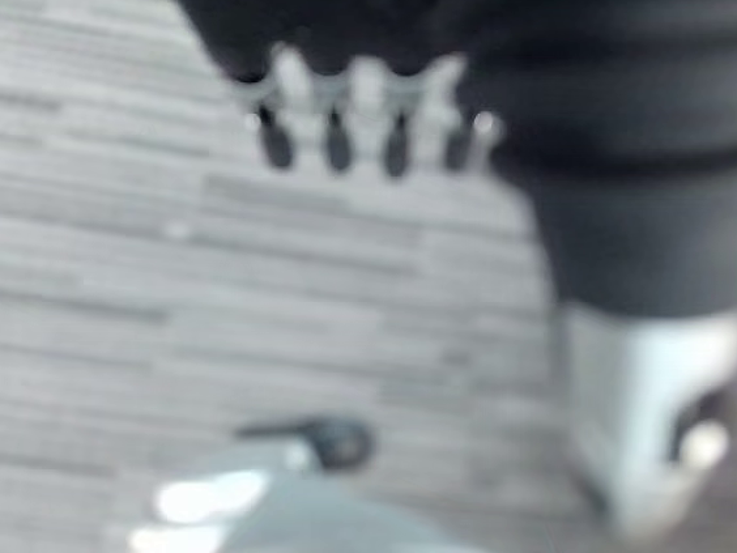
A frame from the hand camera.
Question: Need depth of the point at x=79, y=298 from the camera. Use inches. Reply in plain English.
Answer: The depth of the point at x=79, y=298 is 19.9 inches.

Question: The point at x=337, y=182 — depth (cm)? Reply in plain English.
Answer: The point at x=337, y=182 sits 58.4 centimeters from the camera.

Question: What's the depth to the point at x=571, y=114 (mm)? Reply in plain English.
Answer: The range from the camera to the point at x=571, y=114 is 86 millimeters.

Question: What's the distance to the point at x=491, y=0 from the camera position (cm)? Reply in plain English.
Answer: Measured from the camera, the point at x=491, y=0 is 6.5 centimeters away.

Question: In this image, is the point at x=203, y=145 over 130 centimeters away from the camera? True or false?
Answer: False.

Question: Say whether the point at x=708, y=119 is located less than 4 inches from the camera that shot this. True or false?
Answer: True.

